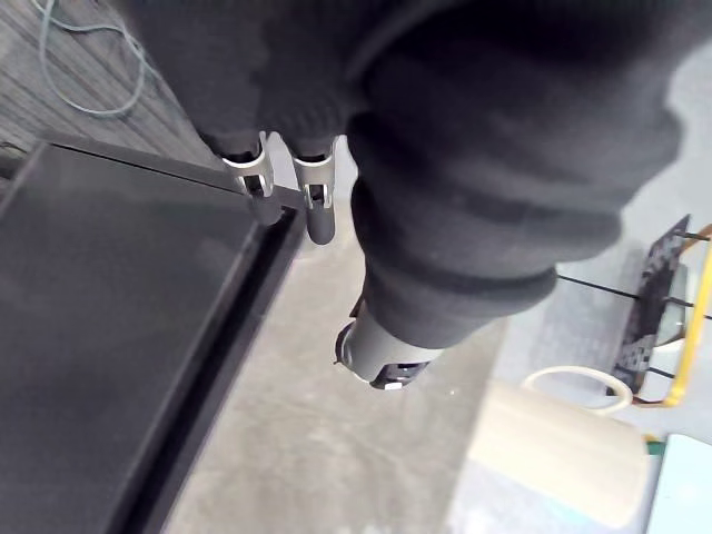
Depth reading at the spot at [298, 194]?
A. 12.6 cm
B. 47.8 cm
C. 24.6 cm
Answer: C
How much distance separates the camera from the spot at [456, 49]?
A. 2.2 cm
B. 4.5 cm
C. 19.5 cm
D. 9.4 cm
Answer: B
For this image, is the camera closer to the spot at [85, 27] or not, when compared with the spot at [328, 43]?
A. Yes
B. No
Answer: B
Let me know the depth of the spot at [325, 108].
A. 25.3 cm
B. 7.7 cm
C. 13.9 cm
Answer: B
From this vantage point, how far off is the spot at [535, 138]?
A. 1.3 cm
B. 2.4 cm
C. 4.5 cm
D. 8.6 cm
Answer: C
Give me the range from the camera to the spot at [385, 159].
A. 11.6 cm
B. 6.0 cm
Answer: B
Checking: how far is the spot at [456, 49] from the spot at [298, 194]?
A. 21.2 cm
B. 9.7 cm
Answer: A
